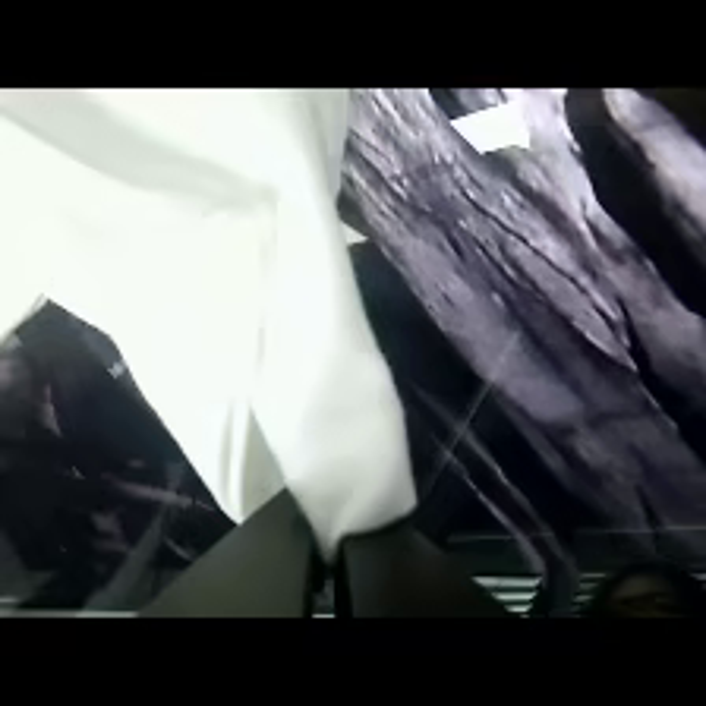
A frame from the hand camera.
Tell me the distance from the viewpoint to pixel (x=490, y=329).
That's 20.2 centimetres.

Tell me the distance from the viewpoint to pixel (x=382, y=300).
That's 21.4 centimetres.

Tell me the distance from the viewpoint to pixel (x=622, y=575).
That's 21.8 centimetres.

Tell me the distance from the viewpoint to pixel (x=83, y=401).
That's 28.3 centimetres.

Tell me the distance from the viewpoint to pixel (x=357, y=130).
That's 19.4 centimetres.

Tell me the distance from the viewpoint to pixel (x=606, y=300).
That's 18.4 centimetres.

